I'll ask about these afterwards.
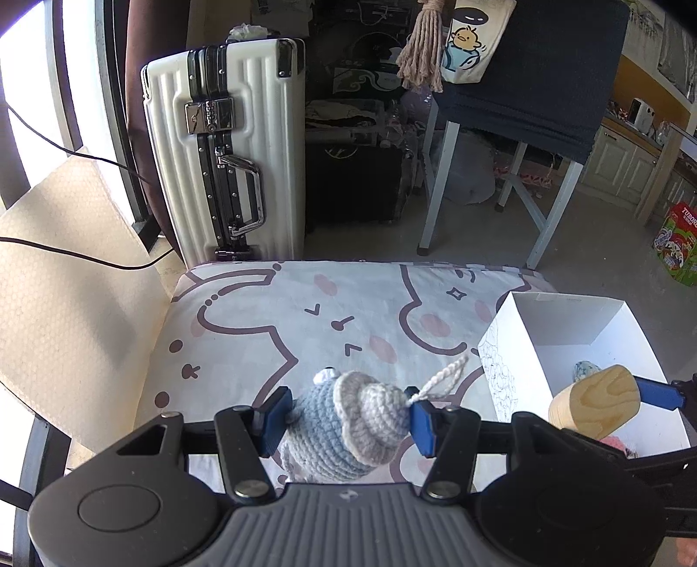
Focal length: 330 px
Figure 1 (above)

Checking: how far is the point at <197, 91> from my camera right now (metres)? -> 0.336
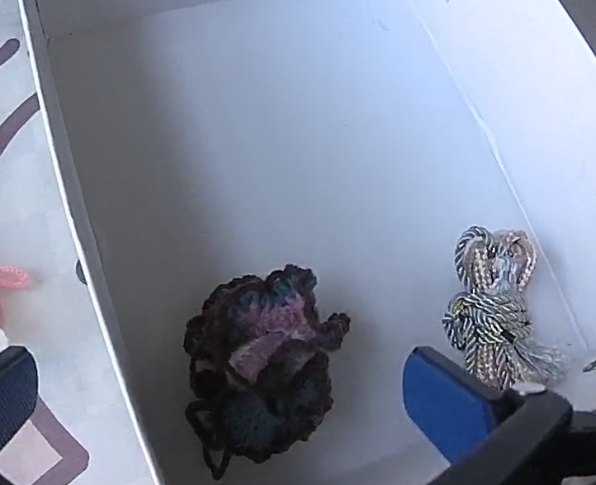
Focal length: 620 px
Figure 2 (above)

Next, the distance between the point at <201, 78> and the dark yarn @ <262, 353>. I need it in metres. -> 0.188
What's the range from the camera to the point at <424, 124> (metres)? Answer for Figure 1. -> 1.018
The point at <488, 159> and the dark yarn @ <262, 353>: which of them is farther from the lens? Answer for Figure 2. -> point at <488, 159>
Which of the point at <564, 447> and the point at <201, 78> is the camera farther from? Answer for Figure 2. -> point at <201, 78>
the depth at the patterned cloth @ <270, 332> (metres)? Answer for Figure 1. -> 0.459
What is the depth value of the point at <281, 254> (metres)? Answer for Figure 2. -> 0.340
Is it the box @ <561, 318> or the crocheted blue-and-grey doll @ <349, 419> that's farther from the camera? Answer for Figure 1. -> box
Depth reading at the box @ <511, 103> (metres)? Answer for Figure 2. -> 0.361
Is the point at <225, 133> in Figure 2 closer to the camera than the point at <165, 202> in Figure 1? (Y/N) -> Y
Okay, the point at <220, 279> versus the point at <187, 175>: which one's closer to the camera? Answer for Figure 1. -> point at <187, 175>
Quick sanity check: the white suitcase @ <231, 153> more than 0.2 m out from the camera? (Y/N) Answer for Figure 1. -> Y
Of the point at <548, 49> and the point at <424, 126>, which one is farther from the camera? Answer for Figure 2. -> point at <424, 126>
